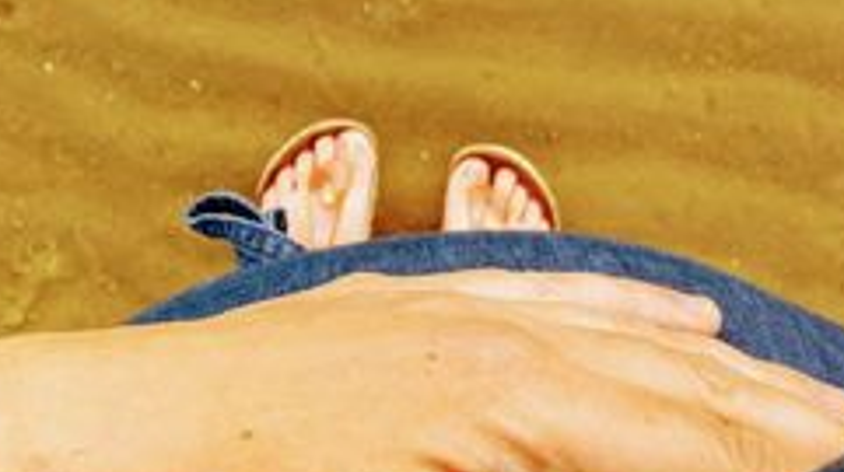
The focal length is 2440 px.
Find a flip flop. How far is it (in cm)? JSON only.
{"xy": [313, 141], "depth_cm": 172.7}
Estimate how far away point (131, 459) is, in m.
1.082
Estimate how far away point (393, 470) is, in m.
1.060
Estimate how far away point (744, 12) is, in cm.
175.3
